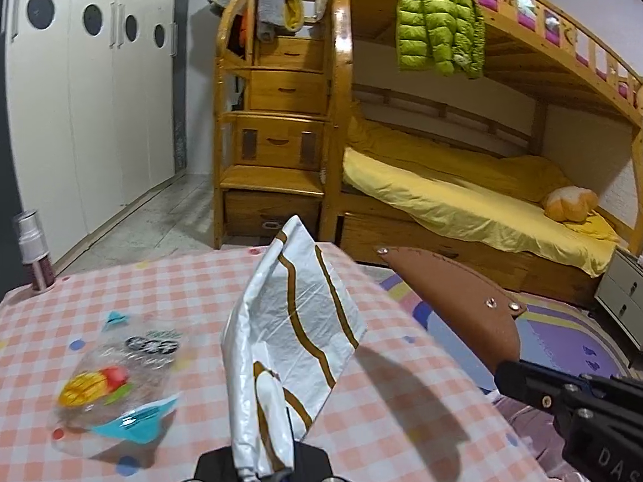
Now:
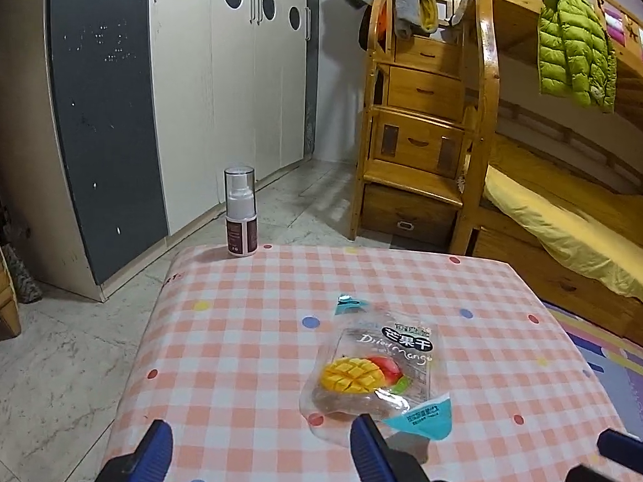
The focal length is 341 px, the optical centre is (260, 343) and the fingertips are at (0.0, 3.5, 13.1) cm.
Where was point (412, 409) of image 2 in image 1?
[127, 415]
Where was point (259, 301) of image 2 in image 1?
[43, 332]
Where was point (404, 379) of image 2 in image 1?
[128, 385]
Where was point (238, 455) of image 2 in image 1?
[0, 470]
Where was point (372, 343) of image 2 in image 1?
[110, 355]
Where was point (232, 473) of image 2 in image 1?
out of view
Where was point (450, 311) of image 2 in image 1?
[226, 305]
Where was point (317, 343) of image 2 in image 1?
[76, 364]
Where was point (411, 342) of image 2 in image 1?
[156, 347]
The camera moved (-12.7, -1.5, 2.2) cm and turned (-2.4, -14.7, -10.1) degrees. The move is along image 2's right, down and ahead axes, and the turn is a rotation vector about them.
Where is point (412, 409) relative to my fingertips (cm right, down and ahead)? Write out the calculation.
Same point in image 1: (127, 415)
Lens distortion: too large to triangulate
Estimated depth: about 18.8 cm
Right of the camera: about 9.1 cm
Down from the camera: about 4.0 cm
From the fingertips = (right, down, depth) - fingertips = (9.1, 4.0, 18.8) - (0.0, 3.5, 13.1) = (9.1, 0.5, 5.7) cm
Would closing now pinch that exact spot? no
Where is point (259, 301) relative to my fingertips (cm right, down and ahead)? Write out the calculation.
Same point in image 1: (43, 332)
Lens distortion: too large to triangulate
Estimated depth: about 30.3 cm
Right of the camera = (x - centre x) * depth / focal length = (259 - 260) * 30.3 / 341 = -0.1 cm
Down from the camera = (y - centre y) * depth / focal length = (301 - 343) * 30.3 / 341 = -3.7 cm
From the fingertips = (right, down, depth) - fingertips = (-0.1, -3.7, 30.3) - (0.0, 3.5, 13.1) = (-0.1, -7.2, 17.2) cm
Would closing now pinch that exact spot? no
